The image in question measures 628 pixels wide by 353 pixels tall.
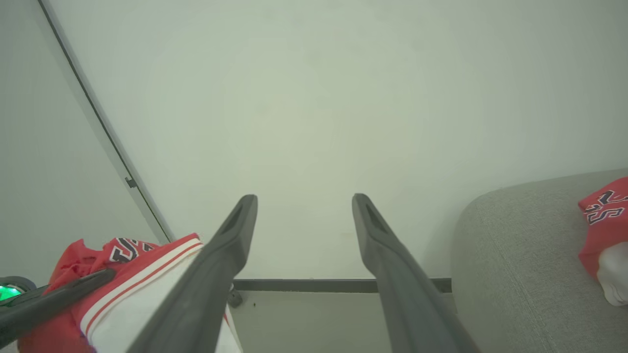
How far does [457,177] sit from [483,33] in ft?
0.85

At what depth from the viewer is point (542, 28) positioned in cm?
35.3

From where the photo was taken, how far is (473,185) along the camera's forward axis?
1.623 ft

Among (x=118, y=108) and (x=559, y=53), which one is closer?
(x=559, y=53)

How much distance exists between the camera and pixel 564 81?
374 mm

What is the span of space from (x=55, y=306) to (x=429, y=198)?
23.19 inches

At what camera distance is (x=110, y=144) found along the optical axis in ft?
2.35

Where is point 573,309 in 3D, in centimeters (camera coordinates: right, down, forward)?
(24.3, 10.9, 20.7)

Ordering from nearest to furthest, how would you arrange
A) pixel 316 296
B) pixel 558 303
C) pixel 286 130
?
pixel 558 303 → pixel 286 130 → pixel 316 296

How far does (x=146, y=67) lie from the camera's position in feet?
1.92

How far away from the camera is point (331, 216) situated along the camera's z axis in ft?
2.08

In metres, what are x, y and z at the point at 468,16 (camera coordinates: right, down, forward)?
(0.253, -0.289, 0.378)

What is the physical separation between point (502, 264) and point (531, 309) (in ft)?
0.24

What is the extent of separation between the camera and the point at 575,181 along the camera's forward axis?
369 mm

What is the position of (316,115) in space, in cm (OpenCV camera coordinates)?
(0.6, -17.1, 52.6)

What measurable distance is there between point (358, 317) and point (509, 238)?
0.47 metres

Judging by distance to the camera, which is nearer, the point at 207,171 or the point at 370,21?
the point at 370,21

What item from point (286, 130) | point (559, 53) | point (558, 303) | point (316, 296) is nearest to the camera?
point (558, 303)

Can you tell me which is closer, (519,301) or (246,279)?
(519,301)

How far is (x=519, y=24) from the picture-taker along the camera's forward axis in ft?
1.18

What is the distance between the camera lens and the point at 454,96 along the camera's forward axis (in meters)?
0.43

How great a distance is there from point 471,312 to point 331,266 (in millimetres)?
406

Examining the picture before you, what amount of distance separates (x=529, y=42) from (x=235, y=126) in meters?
0.59
